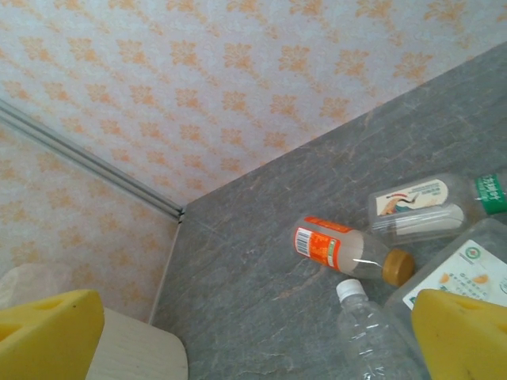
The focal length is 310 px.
(1) Sweeping your gaze from the left side of the picture, which of the green-capped bottle located at (432, 206) or the orange-labelled bottle located at (341, 248) would you notice later?
Solution: the green-capped bottle
(2) To get the orange-labelled bottle located at (341, 248) sliding away from the green-capped bottle located at (432, 206), which side of it do I hit, right or left, camera view?
Solution: right
